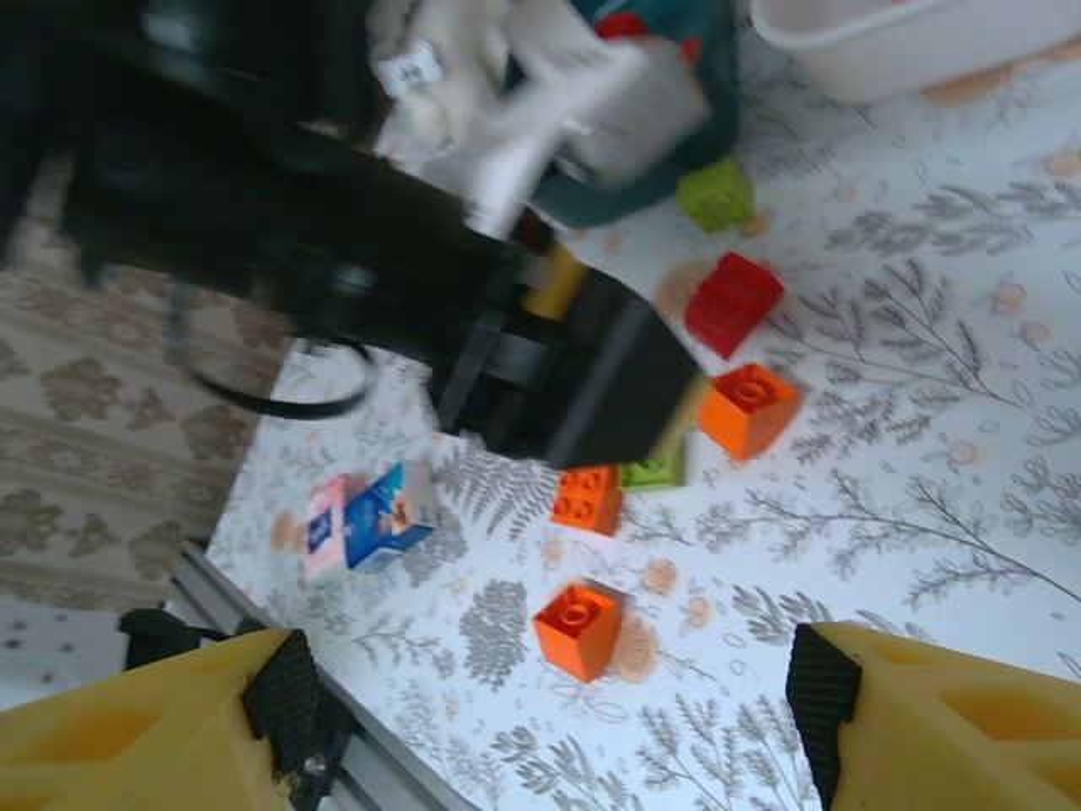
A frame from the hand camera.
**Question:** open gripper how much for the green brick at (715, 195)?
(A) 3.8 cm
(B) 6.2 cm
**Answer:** A

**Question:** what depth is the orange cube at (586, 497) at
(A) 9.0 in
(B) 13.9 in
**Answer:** B

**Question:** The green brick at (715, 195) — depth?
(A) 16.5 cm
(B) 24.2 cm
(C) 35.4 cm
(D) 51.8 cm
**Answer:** C

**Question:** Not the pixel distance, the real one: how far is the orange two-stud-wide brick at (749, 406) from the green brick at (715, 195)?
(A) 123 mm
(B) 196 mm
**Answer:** A

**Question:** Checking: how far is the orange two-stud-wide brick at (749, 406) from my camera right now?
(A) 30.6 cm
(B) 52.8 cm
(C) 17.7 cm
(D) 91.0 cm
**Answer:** A

